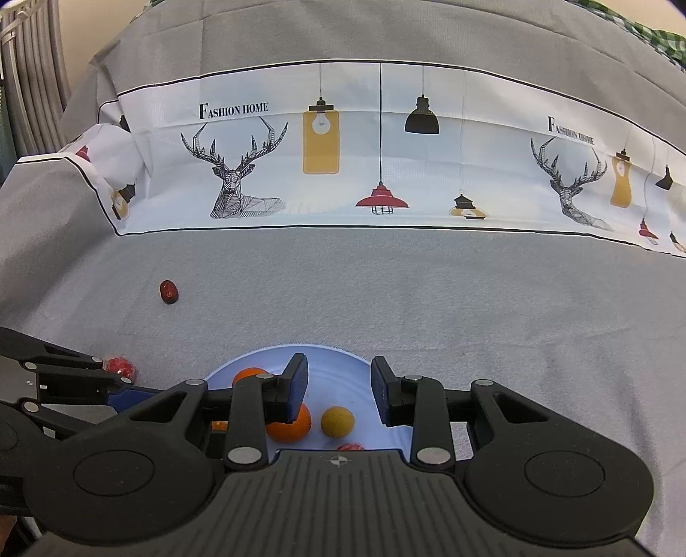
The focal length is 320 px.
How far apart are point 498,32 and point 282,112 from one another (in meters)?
0.401

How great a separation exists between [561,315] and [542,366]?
85 millimetres

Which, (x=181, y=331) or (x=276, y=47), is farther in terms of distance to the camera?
(x=276, y=47)

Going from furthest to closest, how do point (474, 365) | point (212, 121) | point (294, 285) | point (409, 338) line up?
point (212, 121) > point (294, 285) > point (409, 338) > point (474, 365)

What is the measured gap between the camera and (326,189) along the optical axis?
0.500 m

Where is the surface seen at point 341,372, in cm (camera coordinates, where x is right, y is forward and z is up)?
(0.1, 26.7, -7.3)

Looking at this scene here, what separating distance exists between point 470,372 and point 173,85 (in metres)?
0.630

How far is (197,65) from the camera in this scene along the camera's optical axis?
0.426 m

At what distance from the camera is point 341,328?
1.048ft

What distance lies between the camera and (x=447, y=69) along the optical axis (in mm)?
408

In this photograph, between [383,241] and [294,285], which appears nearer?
[294,285]

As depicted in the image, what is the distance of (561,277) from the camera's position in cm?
36.0

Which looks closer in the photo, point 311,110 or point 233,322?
point 233,322

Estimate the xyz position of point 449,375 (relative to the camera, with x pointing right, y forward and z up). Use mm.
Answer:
(101, 275, -81)

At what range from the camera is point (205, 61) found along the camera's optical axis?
1.388 ft

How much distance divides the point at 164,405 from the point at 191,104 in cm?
56.3

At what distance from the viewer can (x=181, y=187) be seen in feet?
1.682

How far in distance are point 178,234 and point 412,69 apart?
455 mm

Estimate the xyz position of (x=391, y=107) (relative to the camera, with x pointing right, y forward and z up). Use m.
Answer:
(0.083, 0.455, 0.290)

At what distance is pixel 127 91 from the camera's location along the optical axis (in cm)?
41.7

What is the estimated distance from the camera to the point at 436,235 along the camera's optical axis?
1.399 ft

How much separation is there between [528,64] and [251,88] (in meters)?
0.480

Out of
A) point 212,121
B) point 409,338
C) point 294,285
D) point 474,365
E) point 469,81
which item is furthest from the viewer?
point 212,121
